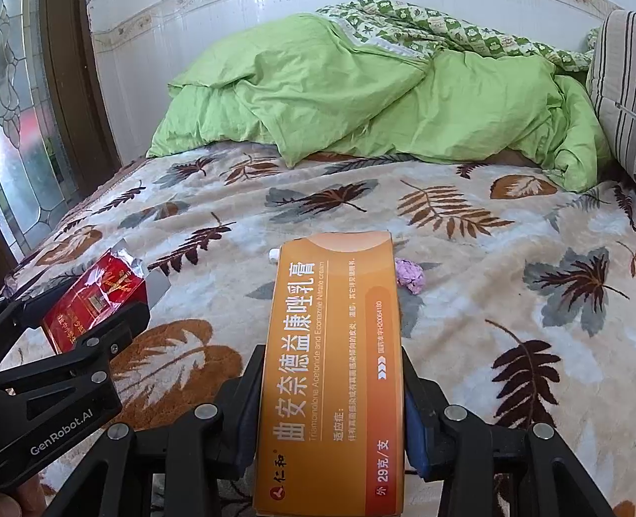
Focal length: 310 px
Operator: From where this photo was taken, how far away is the orange medicine box at x=333, y=367, in metres?
Robot: 0.093 metres, roughly.
Operator: The spot at x=564, y=349 or the spot at x=292, y=167: which one is nearer the camera?
Robot: The spot at x=564, y=349, by the look of it.
Operator: In this picture, how far from the camera is the spot at x=527, y=99, in metres?
Robot: 0.431 metres or so.
Operator: Is the spot at x=323, y=76 or is the spot at x=229, y=510 the farther one from the camera?
Robot: Farther: the spot at x=323, y=76
Operator: Compute the depth of the spot at x=232, y=460 in camera coordinates. In metres, please.
Robot: Roughly 0.063 metres from the viewpoint.
Operator: Estimate the distance that separates the orange medicine box at x=333, y=367 and the spot at x=323, y=76. In metres, please.
Robot: Around 0.567 metres.
